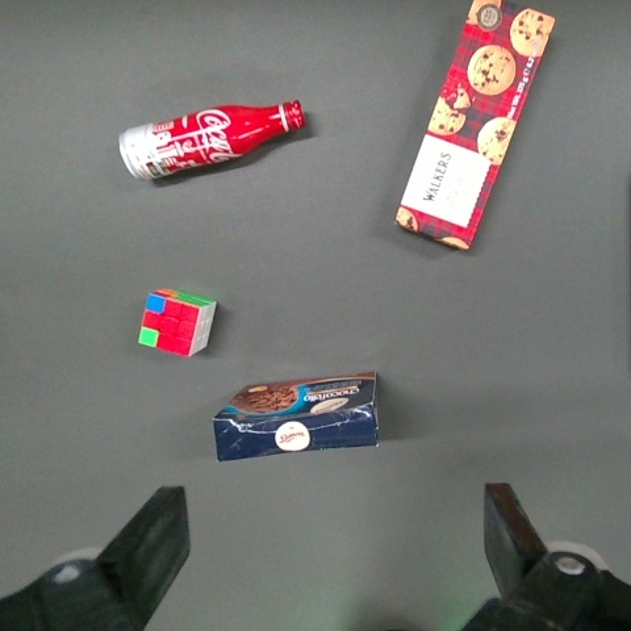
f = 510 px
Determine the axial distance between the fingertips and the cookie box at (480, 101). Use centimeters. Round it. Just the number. 35
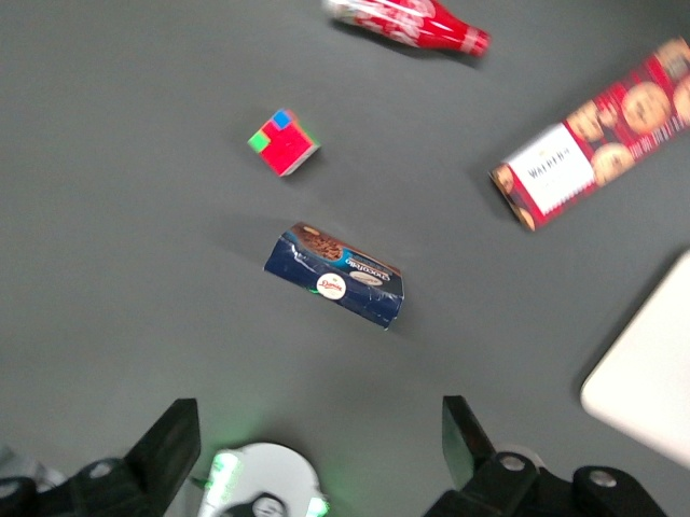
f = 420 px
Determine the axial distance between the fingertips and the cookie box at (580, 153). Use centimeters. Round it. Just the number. 30
